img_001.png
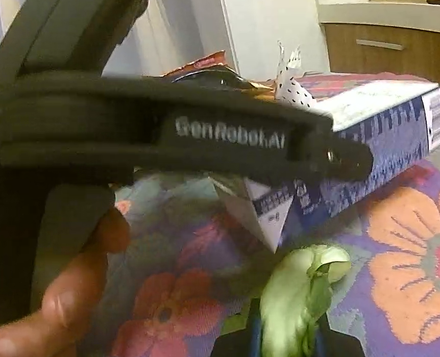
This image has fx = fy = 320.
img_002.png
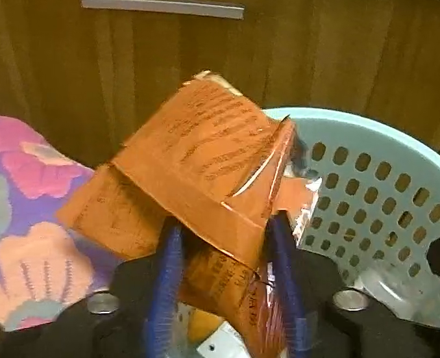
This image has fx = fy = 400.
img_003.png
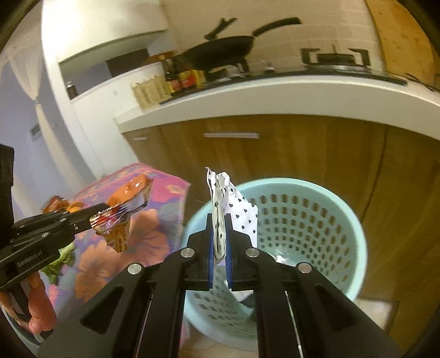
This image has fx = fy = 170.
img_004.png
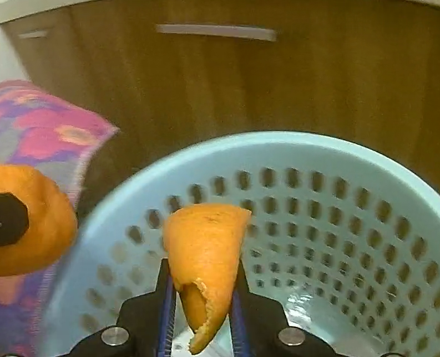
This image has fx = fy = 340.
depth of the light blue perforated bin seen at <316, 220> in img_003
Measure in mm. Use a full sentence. Along the camera's viewing axis, the light blue perforated bin seen at <316, 220> in img_003 is 263 mm out.
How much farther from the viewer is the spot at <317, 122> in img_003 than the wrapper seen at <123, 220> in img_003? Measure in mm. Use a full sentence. The extra depth of the spot at <317, 122> in img_003 over the wrapper seen at <123, 220> in img_003 is 93 mm.
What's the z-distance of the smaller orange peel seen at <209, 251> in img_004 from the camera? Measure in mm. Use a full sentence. Seen from the camera, the smaller orange peel seen at <209, 251> in img_004 lies at a depth of 101 mm.
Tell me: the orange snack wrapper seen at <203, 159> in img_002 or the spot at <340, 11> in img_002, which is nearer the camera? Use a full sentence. From the camera's viewpoint, the closer of the orange snack wrapper seen at <203, 159> in img_002 and the spot at <340, 11> in img_002 is the orange snack wrapper seen at <203, 159> in img_002.
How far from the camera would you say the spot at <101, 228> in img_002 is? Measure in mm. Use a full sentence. The estimated depth of the spot at <101, 228> in img_002 from the camera is 138 mm.
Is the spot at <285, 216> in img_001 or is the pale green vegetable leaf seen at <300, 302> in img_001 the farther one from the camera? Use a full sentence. Of the spot at <285, 216> in img_001 and the pale green vegetable leaf seen at <300, 302> in img_001, the more distant from the viewpoint is the spot at <285, 216> in img_001.
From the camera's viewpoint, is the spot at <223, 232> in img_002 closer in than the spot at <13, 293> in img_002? yes
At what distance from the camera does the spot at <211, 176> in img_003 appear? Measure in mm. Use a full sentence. Measured from the camera, the spot at <211, 176> in img_003 is 145 mm away.
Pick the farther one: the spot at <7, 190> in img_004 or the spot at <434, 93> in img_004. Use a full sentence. When the spot at <7, 190> in img_004 and the spot at <434, 93> in img_004 are compared by camera distance, the farther is the spot at <434, 93> in img_004.
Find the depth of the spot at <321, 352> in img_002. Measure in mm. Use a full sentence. The picture puts the spot at <321, 352> in img_002 at a depth of 72 mm.
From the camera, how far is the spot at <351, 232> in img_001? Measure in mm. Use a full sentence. The distance from the camera to the spot at <351, 232> in img_001 comes out to 154 mm.
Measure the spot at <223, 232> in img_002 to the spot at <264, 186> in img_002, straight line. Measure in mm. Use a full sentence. As the crow flies, the spot at <223, 232> in img_002 to the spot at <264, 186> in img_002 is 20 mm.
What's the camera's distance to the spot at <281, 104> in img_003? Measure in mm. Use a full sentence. The estimated depth of the spot at <281, 104> in img_003 from the camera is 232 mm.
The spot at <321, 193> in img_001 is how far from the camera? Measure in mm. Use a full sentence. From where the picture was taken, the spot at <321, 193> in img_001 is about 131 mm away.
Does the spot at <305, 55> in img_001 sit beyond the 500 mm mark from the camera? yes
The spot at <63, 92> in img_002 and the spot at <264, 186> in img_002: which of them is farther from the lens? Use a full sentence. Of the spot at <63, 92> in img_002 and the spot at <264, 186> in img_002, the more remote from the camera is the spot at <63, 92> in img_002.
